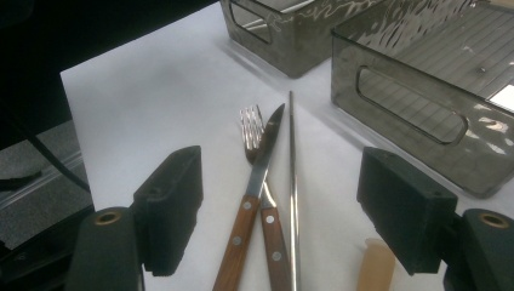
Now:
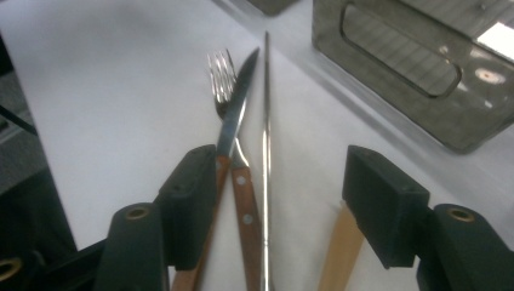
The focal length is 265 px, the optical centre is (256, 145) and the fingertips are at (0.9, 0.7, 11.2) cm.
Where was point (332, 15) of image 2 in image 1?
[349, 76]
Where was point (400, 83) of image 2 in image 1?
[414, 132]
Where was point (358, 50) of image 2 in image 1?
[373, 104]
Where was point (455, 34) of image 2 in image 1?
[458, 90]
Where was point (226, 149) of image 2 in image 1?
[255, 191]
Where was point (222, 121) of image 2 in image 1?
[251, 166]
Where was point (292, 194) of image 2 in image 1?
[319, 234]
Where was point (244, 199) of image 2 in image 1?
[272, 237]
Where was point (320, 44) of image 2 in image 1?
[338, 100]
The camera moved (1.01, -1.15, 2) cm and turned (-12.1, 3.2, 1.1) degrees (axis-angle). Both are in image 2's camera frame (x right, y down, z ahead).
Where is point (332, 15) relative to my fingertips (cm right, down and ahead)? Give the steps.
In image 1: (349, 76)
Lens distortion: small
Corrected for the turn = (349, 76) rotated by (12.1, -3.2, -1.1) degrees = (338, 12)
Parallax in x = 338 - 332 = 6 px, too small to triangulate
Estimated depth ~ 18.8 cm
Right of the camera ~ 5.5 cm
Down from the camera ~ -9.4 cm
Offset = (right, down, depth) - fingertips = (5.5, -9.4, 18.8) - (0.9, 0.7, 11.2) = (4.6, -10.1, 7.6) cm
Would closing now pinch that exact spot? no
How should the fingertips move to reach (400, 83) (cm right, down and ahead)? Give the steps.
In image 1: (414, 132)
Lens distortion: small, but the parallax is too slight for a reliable depth
Estimated depth ~ 17.6 cm
Right of the camera ~ 9.7 cm
Down from the camera ~ -4.2 cm
Offset = (right, down, depth) - fingertips = (9.7, -4.2, 17.6) - (0.9, 0.7, 11.2) = (8.8, -4.9, 6.4) cm
Would closing now pinch that exact spot? no
